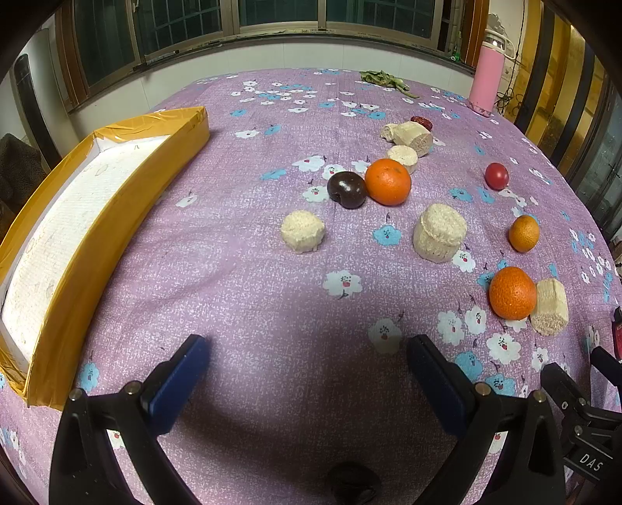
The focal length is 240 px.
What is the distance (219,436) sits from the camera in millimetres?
84

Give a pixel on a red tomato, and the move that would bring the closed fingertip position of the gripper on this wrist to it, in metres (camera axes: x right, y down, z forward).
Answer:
[496,176], offset (0.195, -0.129, 0.045)

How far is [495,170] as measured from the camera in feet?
0.575

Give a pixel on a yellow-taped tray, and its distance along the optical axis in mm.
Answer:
(116, 217), 124 mm

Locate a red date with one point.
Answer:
[422,122]

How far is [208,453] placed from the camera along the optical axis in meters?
0.078

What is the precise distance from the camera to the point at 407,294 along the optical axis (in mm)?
124

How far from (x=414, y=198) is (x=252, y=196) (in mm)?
124

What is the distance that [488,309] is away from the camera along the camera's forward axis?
0.116 meters

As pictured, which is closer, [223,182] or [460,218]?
[460,218]

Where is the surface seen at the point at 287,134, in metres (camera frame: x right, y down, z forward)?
(-0.021, -0.140, 0.223)

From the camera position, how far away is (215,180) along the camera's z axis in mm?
182

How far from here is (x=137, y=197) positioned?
0.143m

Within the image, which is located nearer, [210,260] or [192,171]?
[210,260]

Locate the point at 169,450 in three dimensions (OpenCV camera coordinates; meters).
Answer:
(-0.067, 0.090, 0.076)

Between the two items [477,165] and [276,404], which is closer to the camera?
[276,404]

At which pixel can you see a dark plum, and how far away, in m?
(346, 189), 0.150 m

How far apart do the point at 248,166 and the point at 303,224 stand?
0.101 m

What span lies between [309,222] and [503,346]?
14.1 centimetres

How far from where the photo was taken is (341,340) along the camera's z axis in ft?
0.363

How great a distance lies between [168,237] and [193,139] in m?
0.117
